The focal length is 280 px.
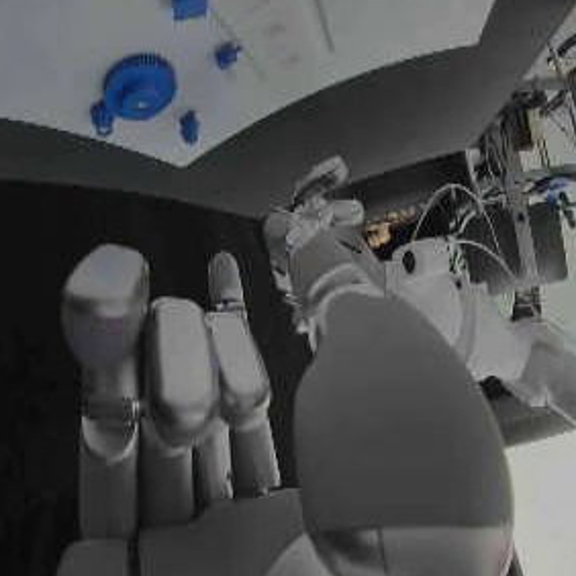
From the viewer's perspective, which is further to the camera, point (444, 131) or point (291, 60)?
point (444, 131)

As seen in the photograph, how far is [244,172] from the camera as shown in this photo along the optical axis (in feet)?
1.595

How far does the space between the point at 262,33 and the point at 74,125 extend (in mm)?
182

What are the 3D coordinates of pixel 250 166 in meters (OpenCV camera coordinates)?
(-0.064, -0.172, 0.468)

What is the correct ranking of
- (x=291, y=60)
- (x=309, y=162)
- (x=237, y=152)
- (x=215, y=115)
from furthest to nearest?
(x=309, y=162), (x=237, y=152), (x=215, y=115), (x=291, y=60)

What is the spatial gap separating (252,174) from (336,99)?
0.222 metres

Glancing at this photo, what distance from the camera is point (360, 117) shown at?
0.390m

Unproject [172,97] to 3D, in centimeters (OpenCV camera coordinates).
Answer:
(-9.9, -13.8, 21.3)

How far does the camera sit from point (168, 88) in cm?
20.1

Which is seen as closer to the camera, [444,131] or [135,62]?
[135,62]

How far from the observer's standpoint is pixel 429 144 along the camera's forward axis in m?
0.545

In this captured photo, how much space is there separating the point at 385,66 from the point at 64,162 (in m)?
0.367

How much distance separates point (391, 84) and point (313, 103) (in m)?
0.103

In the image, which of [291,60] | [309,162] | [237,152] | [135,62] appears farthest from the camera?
[309,162]

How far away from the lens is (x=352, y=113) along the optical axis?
0.373 m

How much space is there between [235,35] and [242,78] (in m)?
0.058

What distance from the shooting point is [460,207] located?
1327 millimetres

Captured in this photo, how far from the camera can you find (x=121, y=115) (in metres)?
0.197

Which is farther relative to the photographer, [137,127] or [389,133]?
[389,133]

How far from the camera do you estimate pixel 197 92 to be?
0.793 ft

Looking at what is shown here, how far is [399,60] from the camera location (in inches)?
10.24

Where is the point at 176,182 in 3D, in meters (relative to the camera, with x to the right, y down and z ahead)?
(-0.182, -0.144, 0.428)

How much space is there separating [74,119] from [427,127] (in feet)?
1.764
